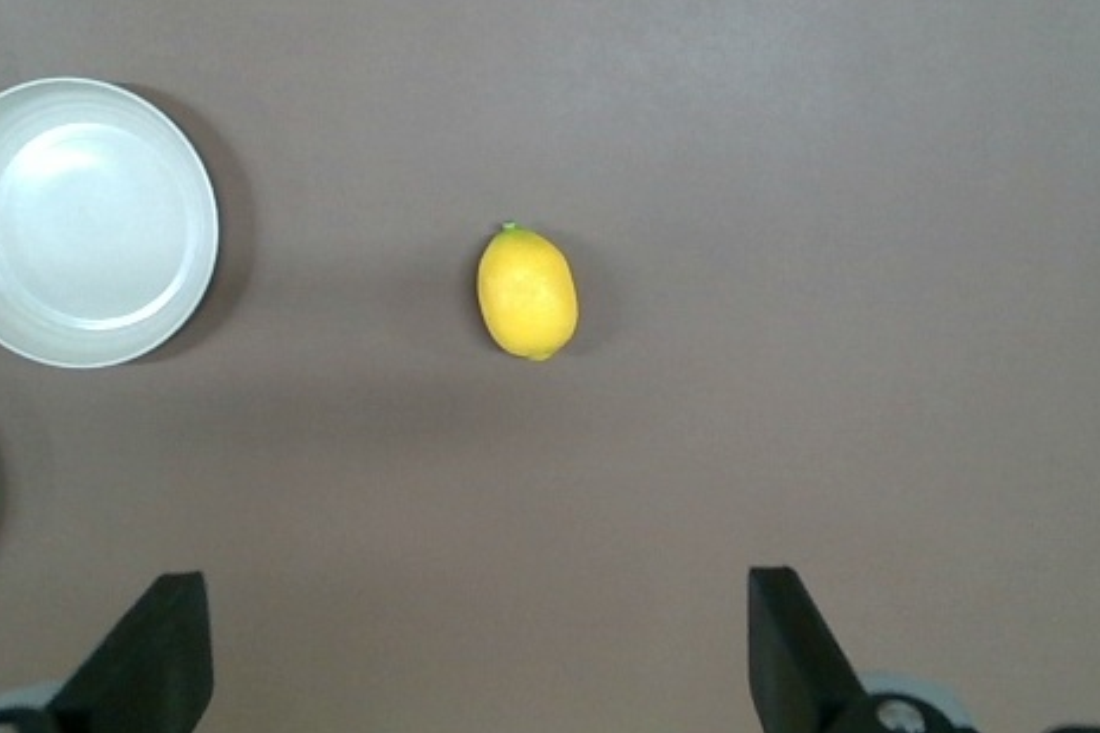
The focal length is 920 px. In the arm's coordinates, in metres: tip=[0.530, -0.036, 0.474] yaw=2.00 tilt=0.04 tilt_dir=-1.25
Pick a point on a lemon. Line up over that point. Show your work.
Lemon: at (527, 292)
Spot straight below the gripper: (541, 267)
Error right in the image ≈ -0.009 m
Error up in the image ≈ -0.015 m
Image right, in the arm's axes = (cos(yaw), sin(yaw)) = (cos(2.00), sin(2.00)) = (-0.416, 0.909)
Image up, in the arm's axes = (-sin(yaw), cos(yaw)) = (-0.909, -0.416)
Move = error right × image right + error up × image up = -0.009 × (-0.416, 0.909) + (-0.015) × (-0.909, -0.416) = (0.017, -0.002) m
Target = tip + move = (0.530, -0.036) + (0.017, -0.002) = (0.547, -0.038) m
Distance to move = √(0.017² + (-0.002)²) = 0.017 m
Lined up to begin with (within 0.02 m)? 0.017 < 0.02, so yes
